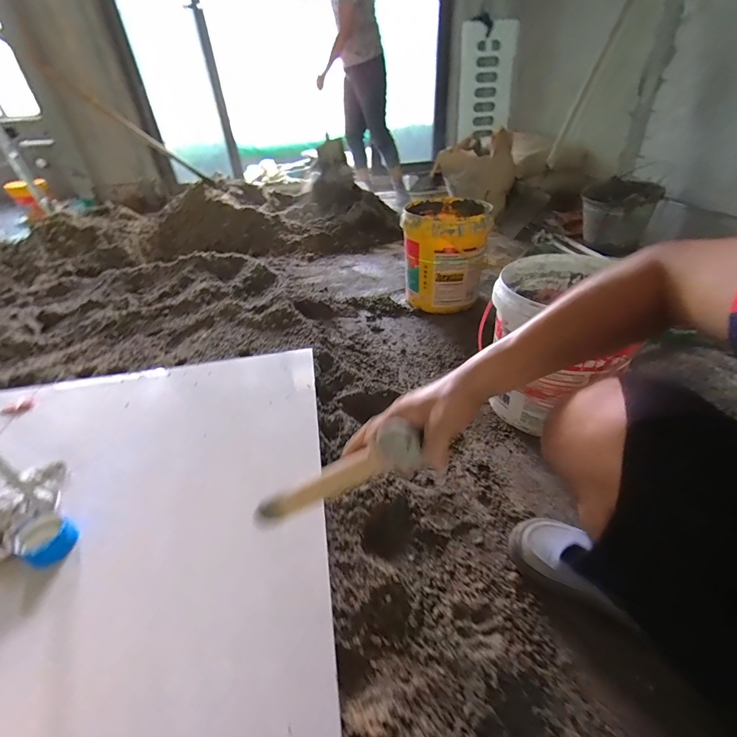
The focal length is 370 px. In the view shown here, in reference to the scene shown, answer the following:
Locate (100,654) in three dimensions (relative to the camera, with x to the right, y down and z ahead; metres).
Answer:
(-0.388, 0.415, 0.538)

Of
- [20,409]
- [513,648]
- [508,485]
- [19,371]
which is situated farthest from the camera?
[19,371]

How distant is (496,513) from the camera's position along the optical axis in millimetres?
724

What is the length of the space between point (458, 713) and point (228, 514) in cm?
50.7

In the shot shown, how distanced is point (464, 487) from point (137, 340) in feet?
3.61

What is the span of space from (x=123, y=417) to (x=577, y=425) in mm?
952

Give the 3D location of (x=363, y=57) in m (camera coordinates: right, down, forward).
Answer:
(-0.028, -1.867, 2.226)

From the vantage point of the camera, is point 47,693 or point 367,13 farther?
point 367,13

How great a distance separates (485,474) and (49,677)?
76.9cm

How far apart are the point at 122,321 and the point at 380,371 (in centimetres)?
92.3

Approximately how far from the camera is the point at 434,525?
2.296ft

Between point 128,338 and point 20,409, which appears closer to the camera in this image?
point 20,409

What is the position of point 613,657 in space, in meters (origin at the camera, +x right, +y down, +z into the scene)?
(0.346, 0.408, 0.524)

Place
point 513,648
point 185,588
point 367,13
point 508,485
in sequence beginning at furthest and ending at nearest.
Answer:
point 367,13 > point 508,485 > point 185,588 > point 513,648

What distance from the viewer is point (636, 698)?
490 millimetres

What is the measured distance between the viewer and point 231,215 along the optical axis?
221.2cm

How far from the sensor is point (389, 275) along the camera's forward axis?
176.5 centimetres

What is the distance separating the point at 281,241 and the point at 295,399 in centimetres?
136.8

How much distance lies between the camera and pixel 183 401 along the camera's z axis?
3.009 ft

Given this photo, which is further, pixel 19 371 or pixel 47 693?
pixel 19 371

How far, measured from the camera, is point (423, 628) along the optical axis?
0.55m

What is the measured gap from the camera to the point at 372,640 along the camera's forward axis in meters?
0.53

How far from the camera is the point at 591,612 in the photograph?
573mm
